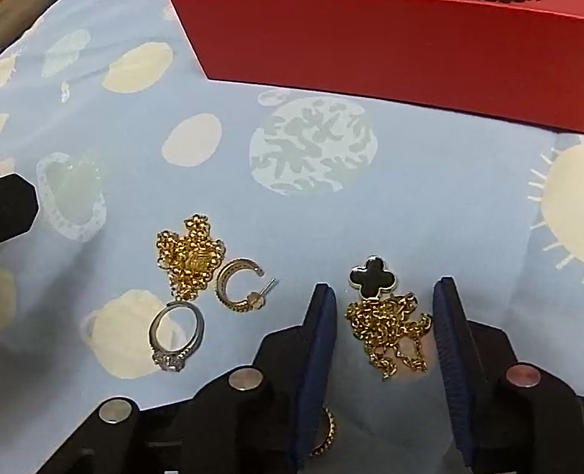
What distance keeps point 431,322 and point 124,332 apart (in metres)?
0.10

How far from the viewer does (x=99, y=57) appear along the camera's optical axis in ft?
0.85

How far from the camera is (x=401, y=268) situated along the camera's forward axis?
0.431 ft

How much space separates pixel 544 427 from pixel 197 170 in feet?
0.50

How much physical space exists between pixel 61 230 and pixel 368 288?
140 millimetres

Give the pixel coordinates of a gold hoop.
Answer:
[330, 429]

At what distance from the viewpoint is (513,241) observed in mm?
125

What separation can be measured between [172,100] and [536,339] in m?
0.19

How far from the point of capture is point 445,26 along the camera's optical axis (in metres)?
0.12

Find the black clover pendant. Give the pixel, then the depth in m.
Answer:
(387,321), 0.125 m

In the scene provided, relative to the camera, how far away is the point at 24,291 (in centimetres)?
17.1

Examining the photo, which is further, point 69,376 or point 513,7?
point 69,376

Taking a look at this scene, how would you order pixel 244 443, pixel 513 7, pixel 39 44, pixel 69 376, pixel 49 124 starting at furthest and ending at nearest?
pixel 39 44 > pixel 49 124 > pixel 69 376 > pixel 513 7 > pixel 244 443

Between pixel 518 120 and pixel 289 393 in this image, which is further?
pixel 518 120

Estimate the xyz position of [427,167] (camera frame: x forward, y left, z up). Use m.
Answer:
(0.148, -0.047, 0.024)

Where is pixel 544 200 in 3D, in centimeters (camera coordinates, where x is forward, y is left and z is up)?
(12.8, -8.2, 1.0)

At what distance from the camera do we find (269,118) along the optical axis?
18.1 cm

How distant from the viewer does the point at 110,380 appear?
139 millimetres

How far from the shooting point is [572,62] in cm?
11.1
